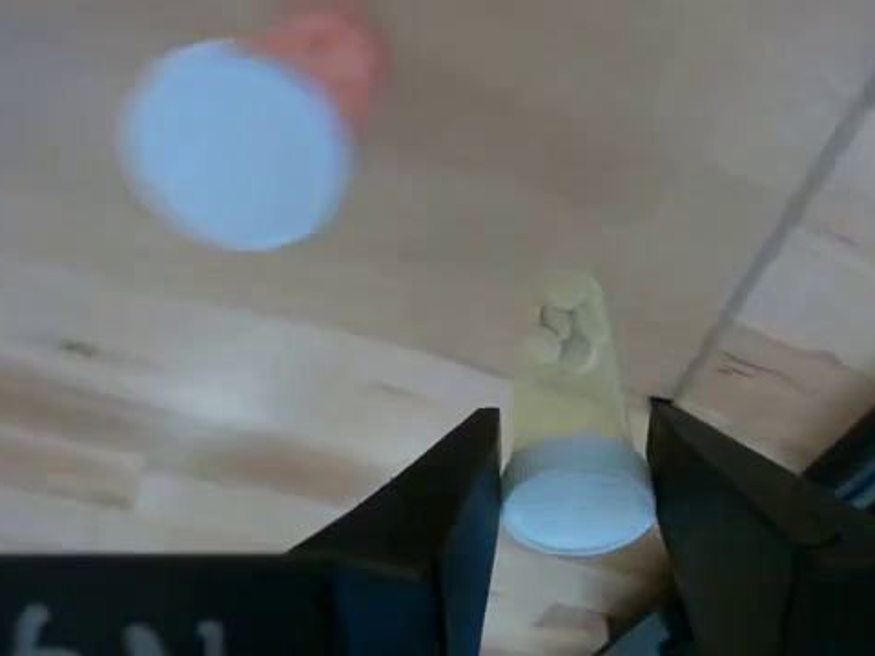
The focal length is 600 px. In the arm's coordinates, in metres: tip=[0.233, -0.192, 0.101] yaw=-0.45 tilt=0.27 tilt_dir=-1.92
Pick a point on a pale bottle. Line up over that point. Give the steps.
Pale bottle: at (567, 365)
Spot straight below the gripper: (577, 431)
Error right in the image ≈ -0.001 m
Error up in the image ≈ 0.012 m
Image right, in the arm's axes = (cos(yaw), sin(yaw)) = (cos(-0.45), sin(-0.45)) = (0.900, -0.435)
Image up, in the arm's axes = (-sin(yaw), cos(yaw)) = (0.435, 0.900)
Move = error right × image right + error up × image up = -0.001 × (0.900, -0.435) + 0.012 × (0.435, 0.900) = (0.004, 0.011) m
Target = tip + move = (0.233, -0.192) + (0.004, 0.011) = (0.237, -0.181) m
Length of the move = √(0.004² + 0.011²) = 0.012 m
Lined up to begin with (within 0.02 m)? 0.012 < 0.02, so yes
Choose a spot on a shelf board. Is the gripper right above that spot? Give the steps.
Shelf board: at (387, 381)
Spot straight below the gripper: (577, 431)
Error right in the image ≈ -0.062 m
Error up in the image ≈ -0.083 m (as if seen from straight overhead; perspective puts the point's pixel above the landing spot)
Image right, in the arm's axes = (cos(yaw), sin(yaw)) = (cos(-0.45), sin(-0.45)) = (0.900, -0.435)
Image up, in the arm's axes = (-sin(yaw), cos(yaw)) = (0.435, 0.900)
Move = error right × image right + error up × image up = -0.062 × (0.900, -0.435) + (-0.083) × (0.435, 0.900) = (-0.092, -0.048) m
Target = tip + move = (0.233, -0.192) + (-0.092, -0.048) = (0.141, -0.240) m
Length of the move = √((-0.092)² + (-0.048)²) = 0.104 m
Lined up (within 0.02 m)? 0.104 ≥ 0.02, so no
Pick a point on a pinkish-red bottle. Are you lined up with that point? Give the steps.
Pinkish-red bottle: at (243, 135)
Spot straight below the gripper: (577, 431)
Error right in the image ≈ -0.046 m
Error up in the image ≈ 0.054 m
Image right, in the arm's axes = (cos(yaw), sin(yaw)) = (cos(-0.45), sin(-0.45)) = (0.900, -0.435)
Image up, in the arm's axes = (-sin(yaw), cos(yaw)) = (0.435, 0.900)
Move = error right × image right + error up × image up = -0.046 × (0.900, -0.435) + 0.054 × (0.435, 0.900) = (-0.018, 0.069) m
Target = tip + move = (0.233, -0.192) + (-0.018, 0.069) = (0.215, -0.123) m
Length of the move = √((-0.018)² + 0.069²) = 0.071 m
Lined up (within 0.02 m)? 0.071 ≥ 0.02, so no
